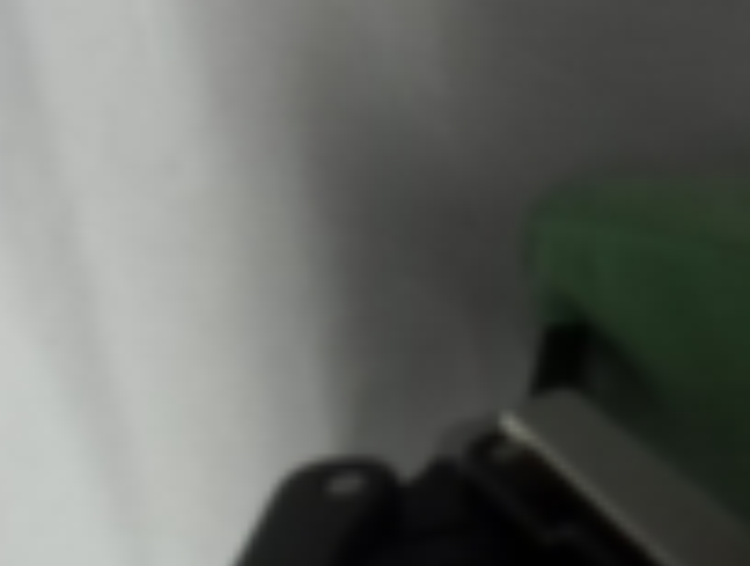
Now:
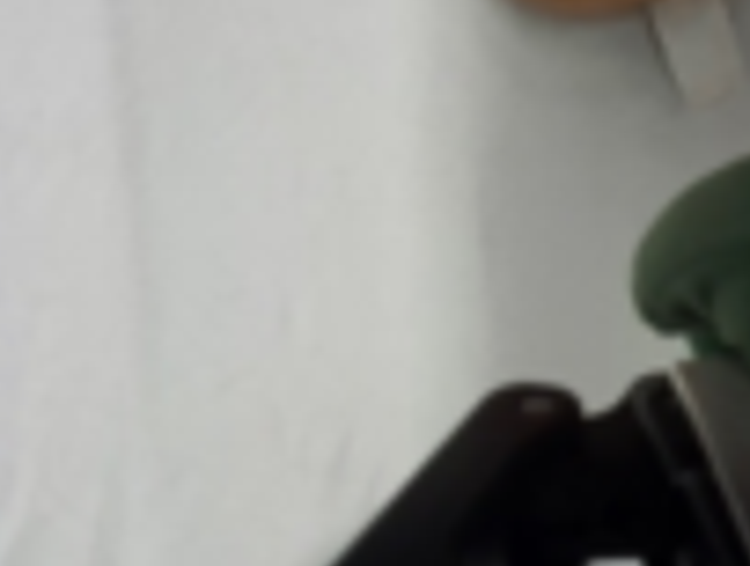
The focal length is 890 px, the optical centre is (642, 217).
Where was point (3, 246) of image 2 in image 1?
out of view
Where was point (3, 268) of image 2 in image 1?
out of view
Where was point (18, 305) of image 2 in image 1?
out of view
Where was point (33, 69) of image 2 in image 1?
out of view
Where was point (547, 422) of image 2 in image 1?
on the gripper
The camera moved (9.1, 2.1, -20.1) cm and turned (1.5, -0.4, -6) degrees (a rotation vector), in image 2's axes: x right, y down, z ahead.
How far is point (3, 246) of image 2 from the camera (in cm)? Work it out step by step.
Same point in image 1: out of view, so can't triangulate
Depth ~ 35.9 cm
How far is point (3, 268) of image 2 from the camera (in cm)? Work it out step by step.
Same point in image 1: out of view, so can't triangulate
Depth ~ 36.1 cm
